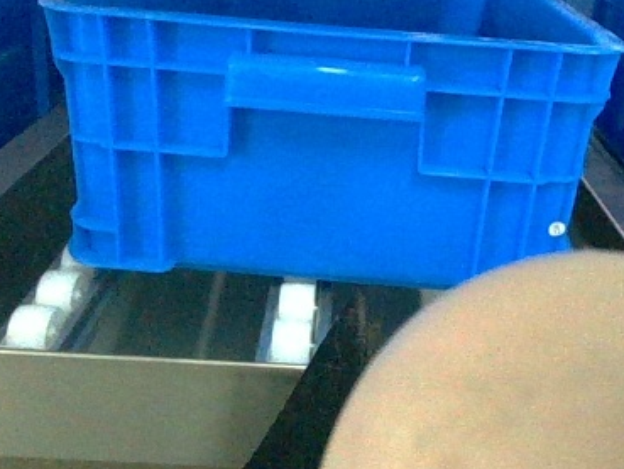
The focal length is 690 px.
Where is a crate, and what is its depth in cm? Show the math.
Position in the image: (276, 121)
Opposite edges: (68, 97), (589, 128)
Size in the image = √((589 − 68)² + (128 − 97)²) = 522 px
Real size ≈ 28.9 cm
Distance = focal length × real size / size in the image = 690 × 28.9 / 522 = 38.2 cm
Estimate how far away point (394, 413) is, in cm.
7.8
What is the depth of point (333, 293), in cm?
42.9
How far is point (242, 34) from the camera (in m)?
0.356
